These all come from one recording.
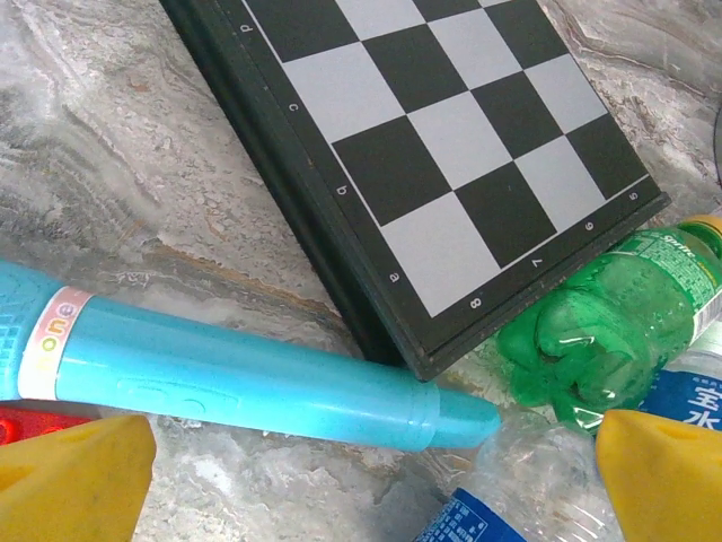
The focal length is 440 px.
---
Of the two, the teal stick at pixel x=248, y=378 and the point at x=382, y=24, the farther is the point at x=382, y=24.
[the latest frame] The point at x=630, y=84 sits 32.1cm from the camera.
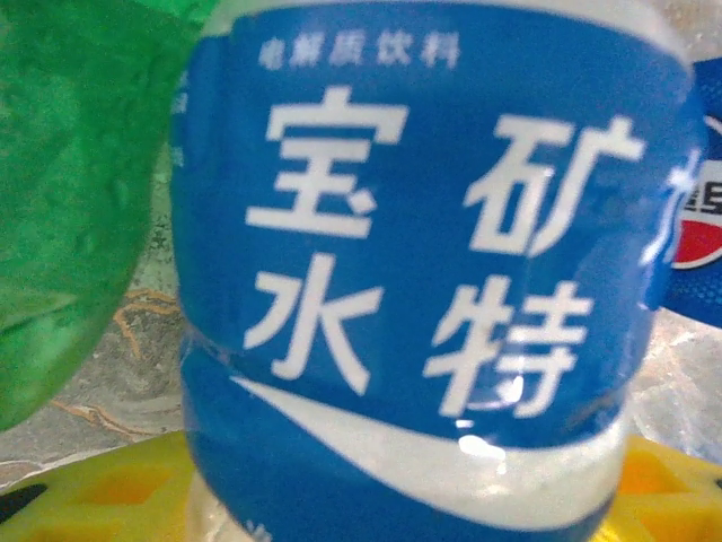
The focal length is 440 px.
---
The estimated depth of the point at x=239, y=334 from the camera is 5.3cm.
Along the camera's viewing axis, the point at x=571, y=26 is 4.5cm out.
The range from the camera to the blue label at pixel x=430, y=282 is 4.7cm.
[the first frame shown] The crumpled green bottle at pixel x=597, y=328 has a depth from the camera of 17.2cm.
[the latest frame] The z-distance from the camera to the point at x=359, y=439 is 4.9cm.
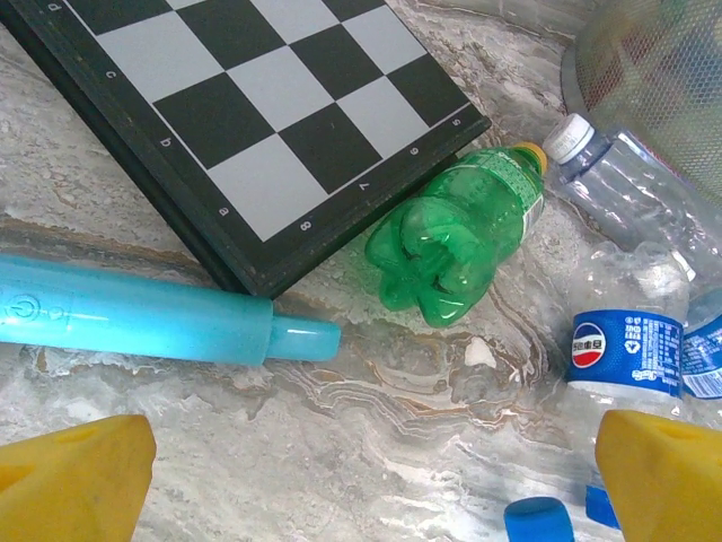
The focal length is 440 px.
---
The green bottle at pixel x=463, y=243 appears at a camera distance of 19.6cm.
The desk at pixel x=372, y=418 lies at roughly 22.8cm from the camera.
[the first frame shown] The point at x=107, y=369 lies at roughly 13.6cm from the camera.
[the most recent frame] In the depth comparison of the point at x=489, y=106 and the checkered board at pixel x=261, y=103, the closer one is the checkered board at pixel x=261, y=103.
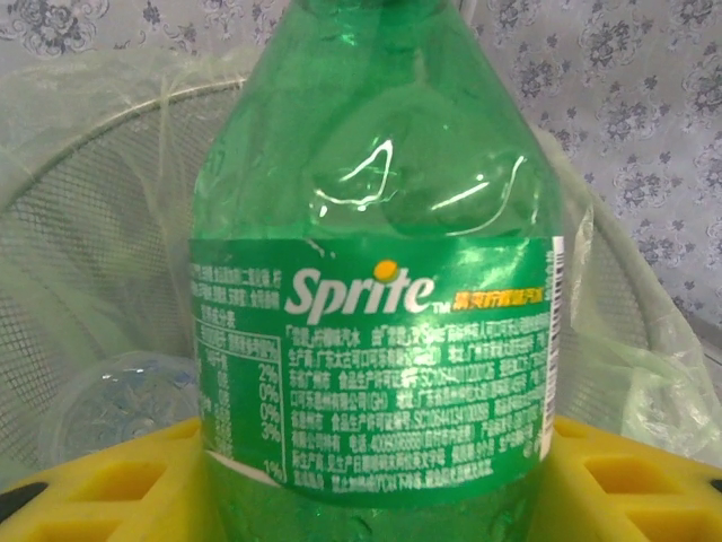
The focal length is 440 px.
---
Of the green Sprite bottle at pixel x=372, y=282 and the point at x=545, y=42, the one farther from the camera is the point at x=545, y=42.
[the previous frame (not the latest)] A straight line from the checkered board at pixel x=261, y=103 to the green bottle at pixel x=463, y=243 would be 11.9cm long.
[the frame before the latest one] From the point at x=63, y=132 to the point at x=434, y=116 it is 19.4cm.
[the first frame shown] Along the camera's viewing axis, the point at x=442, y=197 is 18.8cm out.
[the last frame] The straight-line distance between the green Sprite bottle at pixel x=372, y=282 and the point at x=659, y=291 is 16.7cm.
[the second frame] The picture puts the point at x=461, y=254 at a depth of 4.7cm.
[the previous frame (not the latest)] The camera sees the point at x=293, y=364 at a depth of 22.2cm.
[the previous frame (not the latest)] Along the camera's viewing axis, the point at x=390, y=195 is 22.3cm out.
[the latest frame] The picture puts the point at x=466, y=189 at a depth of 6.5cm.
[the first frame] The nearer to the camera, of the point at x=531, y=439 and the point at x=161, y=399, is the point at x=161, y=399.
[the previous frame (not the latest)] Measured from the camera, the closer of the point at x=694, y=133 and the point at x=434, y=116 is the point at x=434, y=116.
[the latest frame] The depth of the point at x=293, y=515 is 6.0cm.
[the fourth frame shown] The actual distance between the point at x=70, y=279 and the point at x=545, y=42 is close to 53.2cm.
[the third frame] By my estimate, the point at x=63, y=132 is 21.8cm from the camera.
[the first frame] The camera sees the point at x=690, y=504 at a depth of 6.7cm.
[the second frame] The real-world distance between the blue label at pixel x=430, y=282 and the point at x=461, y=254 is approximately 0.4cm.
